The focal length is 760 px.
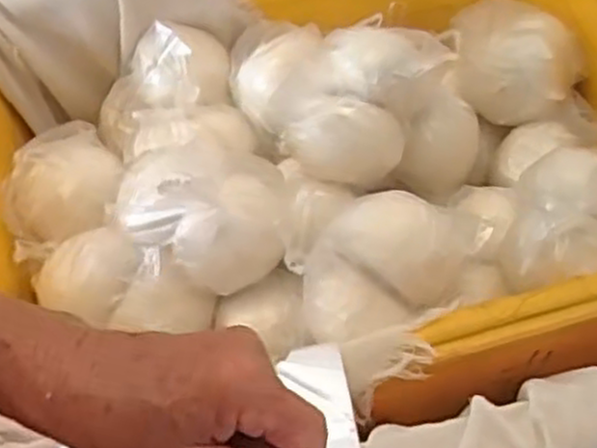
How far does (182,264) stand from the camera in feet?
1.80

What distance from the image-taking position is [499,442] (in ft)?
1.39

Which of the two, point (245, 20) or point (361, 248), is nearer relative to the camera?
point (361, 248)

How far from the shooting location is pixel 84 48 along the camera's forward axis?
0.69 meters

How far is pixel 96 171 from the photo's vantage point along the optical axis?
2.082 feet

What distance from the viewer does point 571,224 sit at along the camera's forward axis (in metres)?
0.52

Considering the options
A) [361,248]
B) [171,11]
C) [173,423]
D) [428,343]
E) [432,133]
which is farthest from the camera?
[171,11]

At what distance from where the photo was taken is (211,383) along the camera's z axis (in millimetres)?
304

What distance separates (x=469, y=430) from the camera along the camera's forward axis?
43.2 centimetres

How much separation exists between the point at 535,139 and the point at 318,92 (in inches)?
7.66

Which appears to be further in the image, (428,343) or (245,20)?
(245,20)

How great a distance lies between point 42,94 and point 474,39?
390mm

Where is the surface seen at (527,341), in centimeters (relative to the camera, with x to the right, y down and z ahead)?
(14.8, 7.7, 48.5)

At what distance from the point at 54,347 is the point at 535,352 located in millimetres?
310

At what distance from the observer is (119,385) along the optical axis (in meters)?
0.30

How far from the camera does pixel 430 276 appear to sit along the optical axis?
0.52 m

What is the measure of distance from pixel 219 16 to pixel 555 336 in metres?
0.41

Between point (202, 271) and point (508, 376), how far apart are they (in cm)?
22.1

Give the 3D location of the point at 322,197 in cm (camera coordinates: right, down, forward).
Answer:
(1.9, -2.0, 57.9)

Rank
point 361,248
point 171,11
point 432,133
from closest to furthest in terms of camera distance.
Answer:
1. point 361,248
2. point 432,133
3. point 171,11

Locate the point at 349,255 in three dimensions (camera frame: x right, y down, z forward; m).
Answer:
(0.036, 0.022, 0.527)

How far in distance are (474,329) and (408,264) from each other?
6.6 centimetres

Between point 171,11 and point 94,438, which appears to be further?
point 171,11
